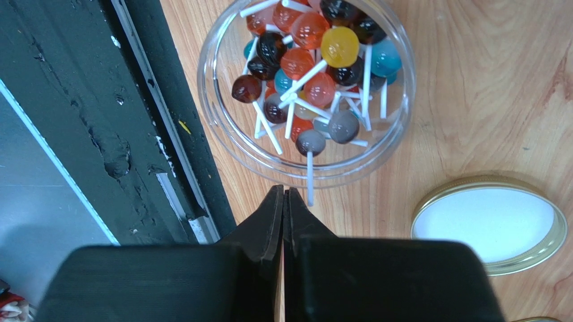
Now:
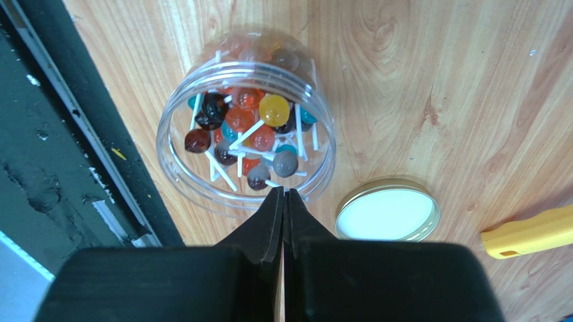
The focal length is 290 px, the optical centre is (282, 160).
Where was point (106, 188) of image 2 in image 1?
[169, 160]
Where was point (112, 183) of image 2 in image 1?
[175, 156]
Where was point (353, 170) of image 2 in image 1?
[440, 159]
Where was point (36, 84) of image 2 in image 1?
[118, 45]
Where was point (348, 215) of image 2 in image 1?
[430, 217]
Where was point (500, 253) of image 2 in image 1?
out of view
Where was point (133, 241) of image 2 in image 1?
[190, 221]
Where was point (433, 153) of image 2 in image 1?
[561, 142]
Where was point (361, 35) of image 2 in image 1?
out of view
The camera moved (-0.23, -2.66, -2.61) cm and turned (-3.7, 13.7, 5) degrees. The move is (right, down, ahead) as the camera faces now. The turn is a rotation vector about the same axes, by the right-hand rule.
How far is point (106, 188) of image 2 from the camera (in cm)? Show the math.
Match in image 1: (169, 160)
Lens distortion: small
Without the rotation = (169, 160) rotated by (3.7, -13.7, -5) degrees = (79, 154)
Disparity in y = 154 - 188 = -34 px
Pixels from centre = 154 - 160 = -6 px
Depth = (focal length · move down - pixels from centre · move ahead) / disparity = (290 · (-2.66) - (-6) · (-2.61)) / (-34) = (-771.4 - 15.66) / (-34) = -787.06 / (-34) = 23.1 cm
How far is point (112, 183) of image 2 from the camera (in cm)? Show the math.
Match in image 1: (175, 156)
Lens distortion: small
Without the rotation = (175, 156) rotated by (3.7, -13.7, -5) degrees = (86, 149)
Disparity in y = 149 - 183 = -34 px
Pixels from centre = 149 - 160 = -11 px
Depth = (focal length · move down - pixels from centre · move ahead) / disparity = (290 · (-2.66) - (-11) · (-2.61)) / (-34) = (-771.4 - 28.71) / (-34) = -800.11 / (-34) = 23.5 cm
